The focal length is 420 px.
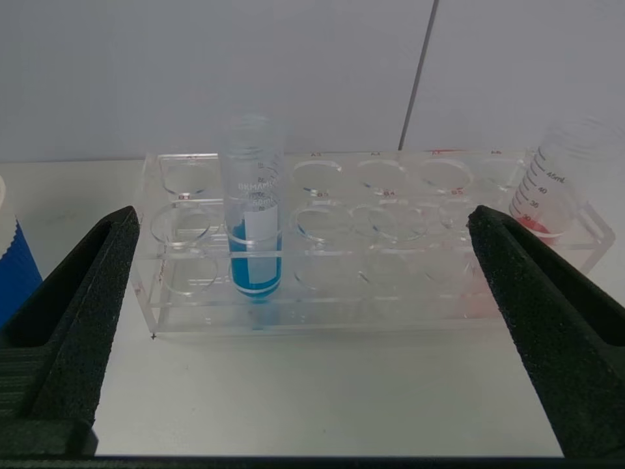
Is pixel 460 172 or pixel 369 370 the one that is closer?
pixel 369 370

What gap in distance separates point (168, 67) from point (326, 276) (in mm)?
198

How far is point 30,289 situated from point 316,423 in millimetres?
176

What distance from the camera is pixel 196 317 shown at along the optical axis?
0.264 meters

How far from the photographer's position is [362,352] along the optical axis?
25.8 cm

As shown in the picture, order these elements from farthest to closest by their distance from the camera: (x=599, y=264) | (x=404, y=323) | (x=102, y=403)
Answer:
(x=599, y=264)
(x=404, y=323)
(x=102, y=403)

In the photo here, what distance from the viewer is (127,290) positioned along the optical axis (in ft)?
0.909

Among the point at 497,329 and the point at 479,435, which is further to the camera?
the point at 497,329

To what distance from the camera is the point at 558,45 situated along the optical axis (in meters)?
0.332

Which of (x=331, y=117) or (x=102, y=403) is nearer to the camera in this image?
(x=102, y=403)

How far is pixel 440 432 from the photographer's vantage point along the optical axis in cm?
22.7

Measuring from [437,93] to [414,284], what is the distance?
16.6 centimetres

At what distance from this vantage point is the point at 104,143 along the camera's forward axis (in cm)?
35.3

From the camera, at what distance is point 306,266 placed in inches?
11.21

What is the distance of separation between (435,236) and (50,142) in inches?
12.90

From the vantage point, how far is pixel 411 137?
37.6 cm

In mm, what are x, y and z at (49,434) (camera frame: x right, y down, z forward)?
(-37, 28, 55)

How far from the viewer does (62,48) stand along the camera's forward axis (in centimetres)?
29.0

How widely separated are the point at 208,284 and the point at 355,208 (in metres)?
0.117

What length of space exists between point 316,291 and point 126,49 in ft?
0.735

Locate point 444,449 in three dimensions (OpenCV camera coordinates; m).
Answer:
(0.067, 0.109, 0.221)

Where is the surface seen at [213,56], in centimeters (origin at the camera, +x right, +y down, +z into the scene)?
(-7.4, -13.3, 30.7)

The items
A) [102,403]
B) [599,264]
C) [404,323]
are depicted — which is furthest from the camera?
[599,264]
